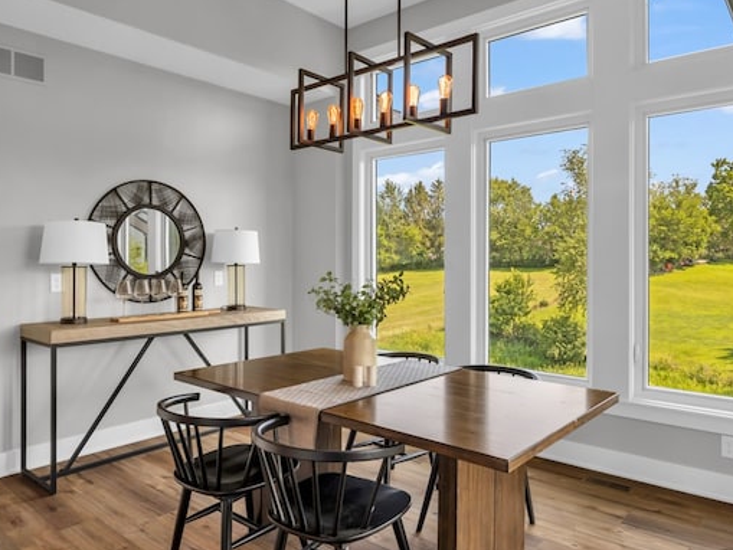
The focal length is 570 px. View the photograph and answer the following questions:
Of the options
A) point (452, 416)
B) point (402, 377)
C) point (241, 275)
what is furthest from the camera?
point (241, 275)

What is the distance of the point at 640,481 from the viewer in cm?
316

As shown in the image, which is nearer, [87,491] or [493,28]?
[87,491]

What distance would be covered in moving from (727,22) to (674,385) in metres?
1.97

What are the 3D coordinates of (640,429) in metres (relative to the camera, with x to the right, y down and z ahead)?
(1.56, 0.88, 3.18)

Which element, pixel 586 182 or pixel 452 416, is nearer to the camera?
pixel 452 416

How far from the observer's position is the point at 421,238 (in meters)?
4.28

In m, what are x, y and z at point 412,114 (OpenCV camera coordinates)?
(0.19, -0.65, 2.28)

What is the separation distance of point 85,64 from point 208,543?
3.02 metres

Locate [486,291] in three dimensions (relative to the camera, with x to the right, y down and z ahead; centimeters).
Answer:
(83, 11, 388)

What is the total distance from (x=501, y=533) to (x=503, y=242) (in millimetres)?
2090

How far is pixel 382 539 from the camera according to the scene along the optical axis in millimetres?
2601

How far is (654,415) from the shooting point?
3.10 metres

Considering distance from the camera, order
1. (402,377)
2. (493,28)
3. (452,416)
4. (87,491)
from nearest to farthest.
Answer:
(452,416), (402,377), (87,491), (493,28)

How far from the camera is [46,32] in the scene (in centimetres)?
350

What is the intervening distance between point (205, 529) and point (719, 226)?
3.03 metres

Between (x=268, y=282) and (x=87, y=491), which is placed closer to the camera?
(x=87, y=491)

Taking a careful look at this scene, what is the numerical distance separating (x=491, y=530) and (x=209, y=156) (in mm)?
3404

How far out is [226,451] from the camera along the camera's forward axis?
249 centimetres

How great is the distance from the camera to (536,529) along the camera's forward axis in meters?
2.66

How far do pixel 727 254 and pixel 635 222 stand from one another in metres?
0.49

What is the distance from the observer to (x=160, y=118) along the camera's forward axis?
13.5 ft

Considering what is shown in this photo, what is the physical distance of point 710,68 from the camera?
2880 millimetres
